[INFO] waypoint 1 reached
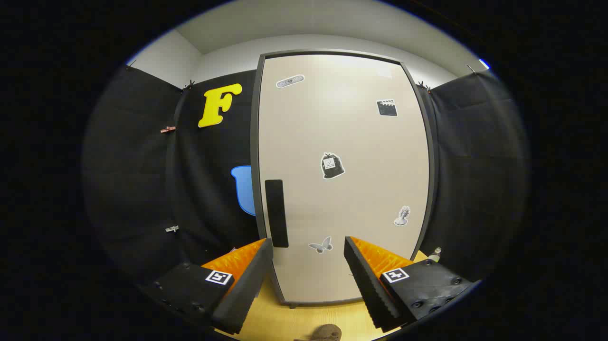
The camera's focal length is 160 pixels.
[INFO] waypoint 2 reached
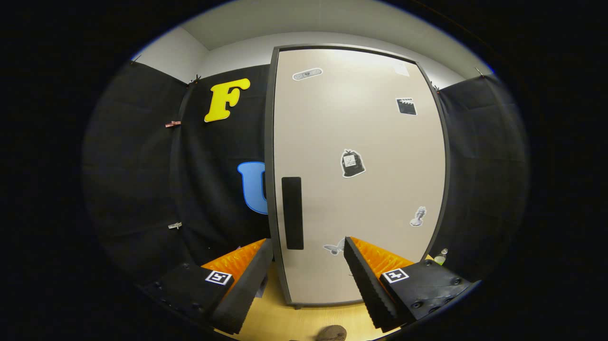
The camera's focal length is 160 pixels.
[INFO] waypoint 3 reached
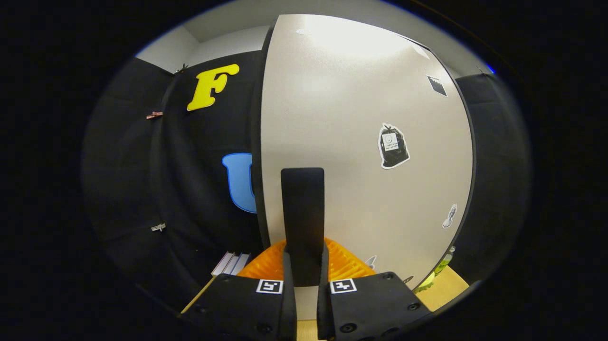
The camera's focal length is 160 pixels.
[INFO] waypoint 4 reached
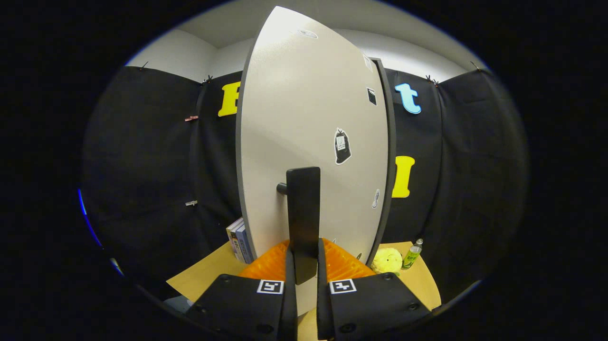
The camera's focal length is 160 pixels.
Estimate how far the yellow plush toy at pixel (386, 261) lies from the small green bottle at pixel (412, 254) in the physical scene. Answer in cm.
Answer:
11.9 cm
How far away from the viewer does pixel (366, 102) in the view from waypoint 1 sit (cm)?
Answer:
24.9 cm
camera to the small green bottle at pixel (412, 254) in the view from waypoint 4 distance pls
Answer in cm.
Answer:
47.3 cm
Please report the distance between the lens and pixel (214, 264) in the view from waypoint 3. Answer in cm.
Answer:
63.9 cm
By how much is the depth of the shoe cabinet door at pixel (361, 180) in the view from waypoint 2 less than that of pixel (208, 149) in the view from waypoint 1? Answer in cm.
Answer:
48.2 cm
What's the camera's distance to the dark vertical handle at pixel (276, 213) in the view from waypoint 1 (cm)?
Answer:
26.9 cm
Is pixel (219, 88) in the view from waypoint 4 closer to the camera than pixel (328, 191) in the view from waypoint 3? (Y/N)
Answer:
N
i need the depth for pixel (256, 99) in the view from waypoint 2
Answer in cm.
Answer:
71.6 cm
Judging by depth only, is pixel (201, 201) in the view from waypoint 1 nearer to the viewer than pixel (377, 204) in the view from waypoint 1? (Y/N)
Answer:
N
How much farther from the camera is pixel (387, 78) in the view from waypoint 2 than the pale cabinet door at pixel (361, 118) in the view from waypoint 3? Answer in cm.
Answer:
7.8 cm
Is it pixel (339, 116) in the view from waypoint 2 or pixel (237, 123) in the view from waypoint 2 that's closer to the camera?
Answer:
Pixel (339, 116) in the view from waypoint 2
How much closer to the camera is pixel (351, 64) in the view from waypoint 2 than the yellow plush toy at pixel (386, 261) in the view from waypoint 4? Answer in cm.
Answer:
28.9 cm
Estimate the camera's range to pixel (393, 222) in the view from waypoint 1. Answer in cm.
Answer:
26.4 cm
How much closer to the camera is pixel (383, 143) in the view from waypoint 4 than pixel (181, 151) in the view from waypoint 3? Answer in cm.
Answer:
25.5 cm
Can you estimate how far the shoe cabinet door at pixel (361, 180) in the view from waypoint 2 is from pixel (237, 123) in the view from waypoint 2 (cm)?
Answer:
74.0 cm
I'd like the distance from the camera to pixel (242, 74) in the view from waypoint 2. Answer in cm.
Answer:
68.6 cm
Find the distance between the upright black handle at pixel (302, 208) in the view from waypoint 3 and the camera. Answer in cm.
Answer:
11.1 cm
